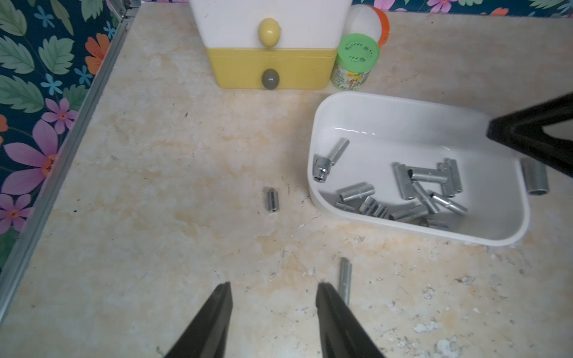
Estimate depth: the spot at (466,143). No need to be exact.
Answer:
12 inches from the camera.
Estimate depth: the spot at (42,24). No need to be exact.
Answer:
13 inches from the camera.
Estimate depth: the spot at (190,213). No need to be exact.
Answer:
11 inches from the camera.
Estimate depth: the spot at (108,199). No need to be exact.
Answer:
12 inches from the camera.
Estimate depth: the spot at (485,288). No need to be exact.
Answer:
10 inches from the camera.
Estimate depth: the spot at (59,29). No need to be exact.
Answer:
14 inches from the camera.
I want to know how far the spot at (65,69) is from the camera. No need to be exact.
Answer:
Roughly 15 inches.
